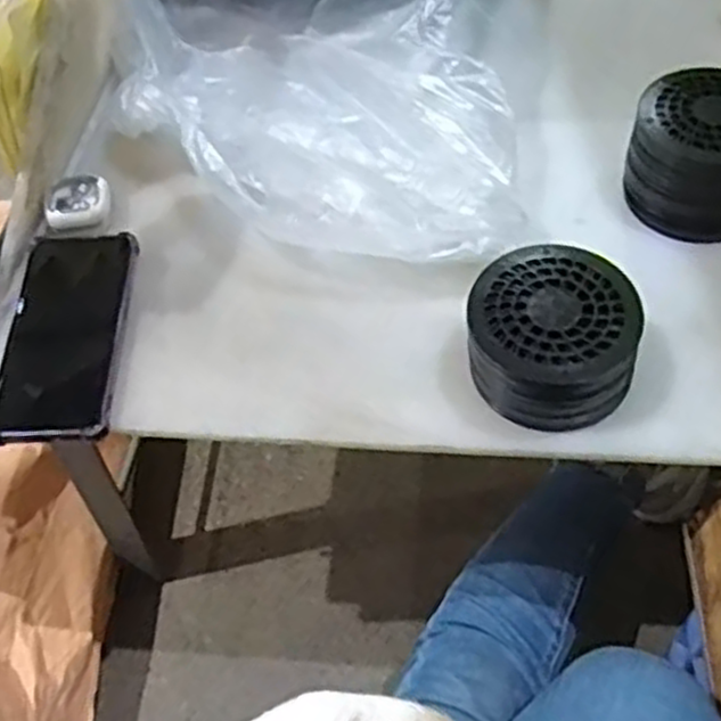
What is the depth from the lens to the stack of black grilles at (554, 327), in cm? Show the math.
Edges: (554, 244), (554, 432)
True span across the view ≈ 11.3 cm
Span in pixels = 432 - 244 = 188 px
Focal length ≈ 850 px
Depth = focal length * true span / span in pixels = 850 * 11.3 / 188 = 51.1 cm
